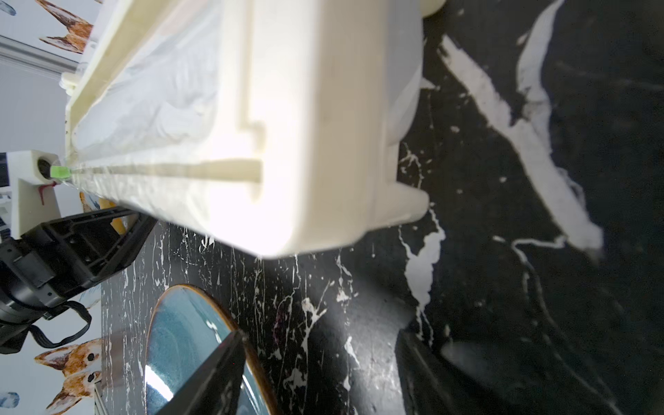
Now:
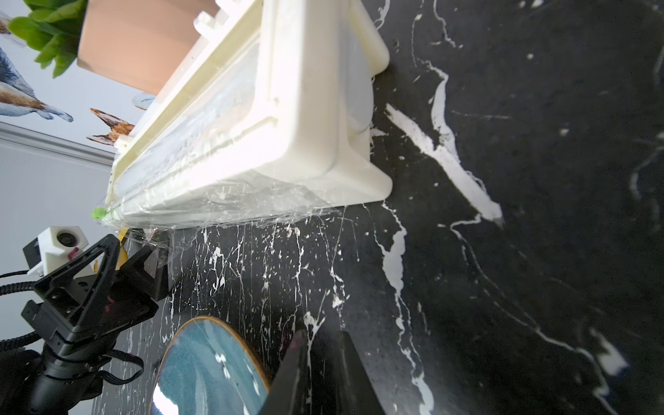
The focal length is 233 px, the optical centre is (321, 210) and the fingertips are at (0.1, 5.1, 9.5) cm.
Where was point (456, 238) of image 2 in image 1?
[518, 261]
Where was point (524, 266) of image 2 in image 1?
[617, 323]
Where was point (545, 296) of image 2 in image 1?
[638, 367]
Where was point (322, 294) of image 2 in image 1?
[325, 283]
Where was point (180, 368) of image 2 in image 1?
[170, 326]
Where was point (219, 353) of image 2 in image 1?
[209, 320]
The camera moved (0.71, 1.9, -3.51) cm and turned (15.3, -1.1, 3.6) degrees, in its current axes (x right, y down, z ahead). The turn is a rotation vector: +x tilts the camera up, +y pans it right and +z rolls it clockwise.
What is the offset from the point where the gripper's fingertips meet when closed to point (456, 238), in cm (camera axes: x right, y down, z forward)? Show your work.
In image 1: (518, 261)
Lens distortion: small
Without the rotation = (518, 261) rotated by (-15.3, 1.1, -3.6) degrees = (550, 319)
Disparity in x = 550 - 456 = 94 px
Pixels from centre = 550 - 321 = 229 px
Depth = (focal length * move right - pixels from centre * move ahead) / disparity = (233 * 0.71 - 229 * (-3.51)) / 94 = (165.43 - (-803.79)) / 94 = 969.22 / 94 = 10.3 cm
Right of the camera = (x - centre x) * depth / focal length = (456 - 321) * 10.3 / 233 = 6.0 cm
Down from the camera = (y - centre y) * depth / focal length = (238 - 210) * 10.3 / 233 = 1.2 cm
From the fingertips = (right, down, depth) - fingertips = (6.0, 1.2, 10.3) - (0.1, 5.1, 9.5) = (5.9, -3.9, 0.8) cm
Would closing now pinch that exact spot? no
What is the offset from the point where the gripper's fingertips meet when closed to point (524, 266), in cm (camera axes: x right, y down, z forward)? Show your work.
In image 1: (617, 323)
Lens distortion: small
Without the rotation = (617, 323) rotated by (-15.3, 1.1, -3.6) degrees = (696, 393)
Disparity in x = 696 - 524 = 172 px
Pixels from centre = 696 - 321 = 375 px
Depth = (focal length * move right - pixels from centre * move ahead) / disparity = (233 * 0.71 - 375 * (-3.51)) / 172 = (165.43 - (-1316.25)) / 172 = 1481.68 / 172 = 8.6 cm
Right of the camera: about 7.5 cm
Down from the camera: about 1.9 cm
From the fingertips = (right, down, depth) - fingertips = (7.5, 1.9, 8.6) - (0.1, 5.1, 9.5) = (7.4, -3.2, -0.9) cm
Would closing now pinch that exact spot? no
